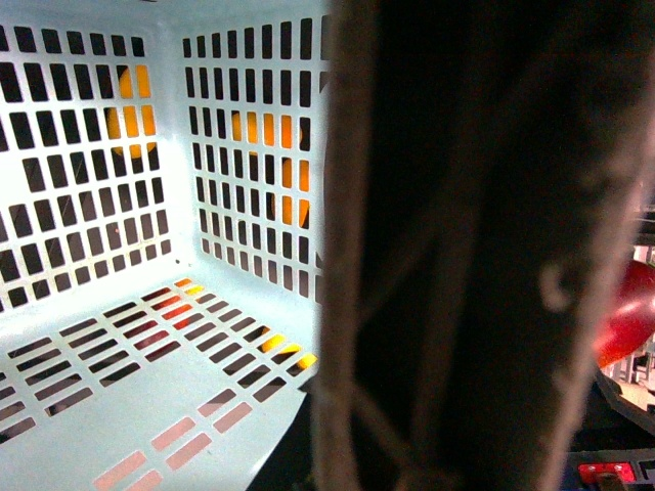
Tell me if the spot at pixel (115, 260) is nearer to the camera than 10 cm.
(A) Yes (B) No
(B) No
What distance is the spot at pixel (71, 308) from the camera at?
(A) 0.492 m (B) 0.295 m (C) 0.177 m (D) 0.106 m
(B) 0.295 m
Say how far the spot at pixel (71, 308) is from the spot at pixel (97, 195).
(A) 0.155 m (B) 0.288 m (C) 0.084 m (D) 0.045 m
(C) 0.084 m
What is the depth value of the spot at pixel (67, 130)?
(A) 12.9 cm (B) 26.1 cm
(B) 26.1 cm
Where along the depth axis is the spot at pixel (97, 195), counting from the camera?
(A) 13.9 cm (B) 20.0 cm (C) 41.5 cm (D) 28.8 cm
(D) 28.8 cm
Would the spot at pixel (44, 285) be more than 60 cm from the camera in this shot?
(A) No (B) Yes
(A) No
